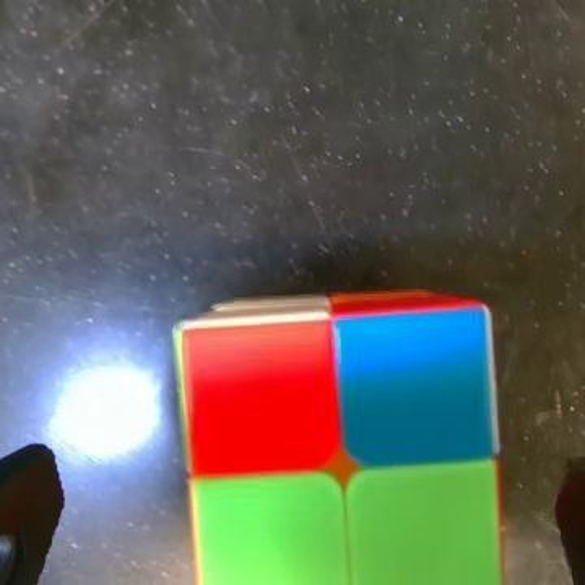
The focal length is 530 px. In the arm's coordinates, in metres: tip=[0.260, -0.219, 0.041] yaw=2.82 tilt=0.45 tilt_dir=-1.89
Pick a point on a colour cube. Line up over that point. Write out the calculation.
Colour cube: at (337, 439)
Where the gripper would land: (310, 461)
Error right in the image ≈ 0.004 m
Error up in the image ≈ 0.009 m
Image right, in the arm's axes = (cos(yaw), sin(yaw)) = (cos(2.82), sin(2.82)) = (-0.949, 0.316)
Image up, in the arm's axes = (-sin(yaw), cos(yaw)) = (-0.316, -0.949)
Move = error right × image right + error up × image up = 0.004 × (-0.949, 0.316) + 0.009 × (-0.316, -0.949) = (-0.007, -0.007) m
New position = tip + move = (0.260, -0.219) + (-0.007, -0.007) = (0.253, -0.226) m
Length of the move = √((-0.007)² + (-0.007)²) = 0.010 m
Lined up to begin with (within 0.02 m)? 0.010 < 0.02, so yes
